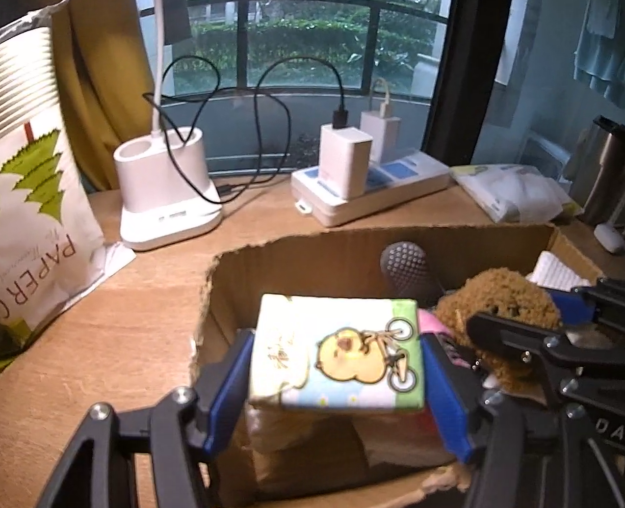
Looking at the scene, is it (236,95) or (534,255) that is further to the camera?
(236,95)

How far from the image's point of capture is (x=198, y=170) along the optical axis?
10.48 inches

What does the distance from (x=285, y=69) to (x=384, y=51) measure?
5.97 inches

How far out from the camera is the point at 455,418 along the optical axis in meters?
0.069

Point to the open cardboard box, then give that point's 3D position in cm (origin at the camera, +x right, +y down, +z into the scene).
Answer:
(287, 249), at (-1.3, -0.3, 16.0)

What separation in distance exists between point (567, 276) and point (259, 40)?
1.430 ft

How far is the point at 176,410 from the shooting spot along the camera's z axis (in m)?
0.068

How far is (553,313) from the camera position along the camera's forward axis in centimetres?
11.5

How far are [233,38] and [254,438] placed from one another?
437 millimetres

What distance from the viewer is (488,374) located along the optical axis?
130mm

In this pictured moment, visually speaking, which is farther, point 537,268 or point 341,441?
point 537,268

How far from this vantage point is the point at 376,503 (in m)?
0.069

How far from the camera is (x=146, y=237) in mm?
235

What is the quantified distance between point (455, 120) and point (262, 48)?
304 mm

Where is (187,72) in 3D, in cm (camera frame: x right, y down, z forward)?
(-17.6, -24.8, 33.4)

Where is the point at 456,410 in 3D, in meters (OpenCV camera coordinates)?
(0.040, 0.044, 0.069)

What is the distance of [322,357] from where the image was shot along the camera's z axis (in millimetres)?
102

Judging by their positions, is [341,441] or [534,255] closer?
[341,441]
